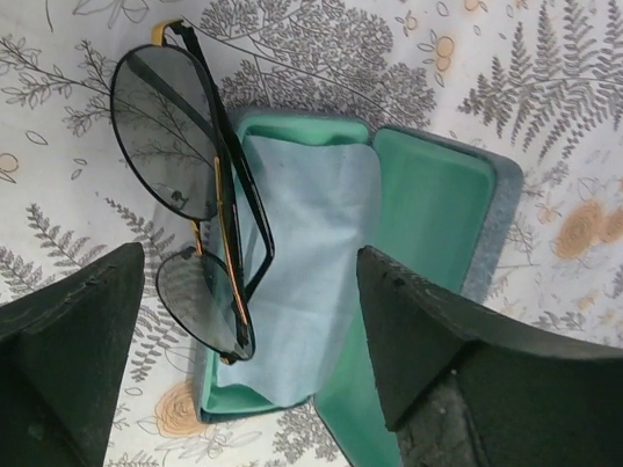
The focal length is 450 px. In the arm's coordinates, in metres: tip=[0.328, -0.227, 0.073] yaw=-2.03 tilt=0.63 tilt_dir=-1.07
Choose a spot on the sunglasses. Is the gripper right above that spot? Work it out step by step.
Sunglasses: pixel (188, 192)
Going straight down, the gripper lands at: (197, 196)
Offset right in the image ≈ -0.004 m
Offset up in the image ≈ 0.003 m
Image right, in the arm's axes = (cos(yaw), sin(yaw)) = (cos(-2.03), sin(-2.03)) = (-0.443, -0.896)
Image up, in the arm's axes = (-sin(yaw), cos(yaw)) = (0.896, -0.443)
Move = offset right * image right + offset up * image up = -0.004 * (-0.443, -0.896) + 0.003 * (0.896, -0.443) = (0.004, 0.002) m
Goal = tip + move = (0.328, -0.227) + (0.004, 0.002) = (0.332, -0.225) m
Distance to move = sqrt(0.004^2 + 0.002^2) = 0.004 m
Lined up (within 0.02 m)? 0.004 < 0.02, so yes
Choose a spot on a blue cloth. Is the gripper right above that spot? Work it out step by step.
Blue cloth: pixel (310, 227)
Going straight down, the gripper lands at: (197, 196)
Offset right in the image ≈ 0.050 m
Offset up in the image ≈ -0.017 m
Image right, in the arm's axes = (cos(yaw), sin(yaw)) = (cos(-2.03), sin(-2.03)) = (-0.443, -0.896)
Image up, in the arm's axes = (-sin(yaw), cos(yaw)) = (0.896, -0.443)
Move = offset right * image right + offset up * image up = 0.050 * (-0.443, -0.896) + (-0.017) * (0.896, -0.443) = (-0.037, -0.037) m
Goal = tip + move = (0.328, -0.227) + (-0.037, -0.037) = (0.291, -0.264) m
Distance to move = sqrt((-0.037)^2 + (-0.037)^2) = 0.052 m
Lined up (within 0.02 m)? 0.052 >= 0.02, so no
